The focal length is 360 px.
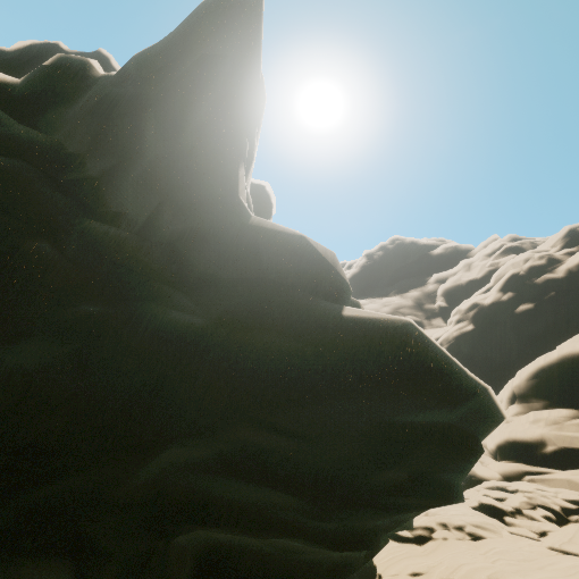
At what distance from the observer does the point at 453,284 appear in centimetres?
6776

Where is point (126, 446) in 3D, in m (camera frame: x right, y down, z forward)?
(-1.30, 1.25, 2.96)

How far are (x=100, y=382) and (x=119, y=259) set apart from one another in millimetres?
1431

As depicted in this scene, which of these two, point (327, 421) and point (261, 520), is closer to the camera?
point (327, 421)

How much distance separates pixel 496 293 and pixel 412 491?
1921 inches

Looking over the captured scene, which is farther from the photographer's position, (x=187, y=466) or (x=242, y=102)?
(x=242, y=102)

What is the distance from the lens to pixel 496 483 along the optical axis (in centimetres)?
1957

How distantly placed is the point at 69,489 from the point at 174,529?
1.37m

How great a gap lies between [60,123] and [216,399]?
4807mm

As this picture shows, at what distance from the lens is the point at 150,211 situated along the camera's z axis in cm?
461

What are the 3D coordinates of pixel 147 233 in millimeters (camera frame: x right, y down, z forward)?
(-1816, -724, 4614)

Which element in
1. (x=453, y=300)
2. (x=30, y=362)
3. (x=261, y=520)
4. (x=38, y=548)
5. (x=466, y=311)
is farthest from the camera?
(x=453, y=300)

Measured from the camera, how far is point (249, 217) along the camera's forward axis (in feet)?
15.0

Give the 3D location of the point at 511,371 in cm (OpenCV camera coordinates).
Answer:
(2472, 909, 4074)

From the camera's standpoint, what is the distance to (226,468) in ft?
11.2

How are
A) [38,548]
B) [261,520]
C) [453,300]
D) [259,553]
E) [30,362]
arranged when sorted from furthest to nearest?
1. [453,300]
2. [259,553]
3. [261,520]
4. [38,548]
5. [30,362]

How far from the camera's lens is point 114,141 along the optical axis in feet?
14.3

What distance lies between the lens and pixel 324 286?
416 centimetres

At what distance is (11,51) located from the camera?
3334cm

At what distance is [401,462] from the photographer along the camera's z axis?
322cm

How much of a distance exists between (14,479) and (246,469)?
5.94 ft

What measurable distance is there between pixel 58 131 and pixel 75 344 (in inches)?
137

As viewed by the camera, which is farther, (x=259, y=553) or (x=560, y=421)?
(x=560, y=421)
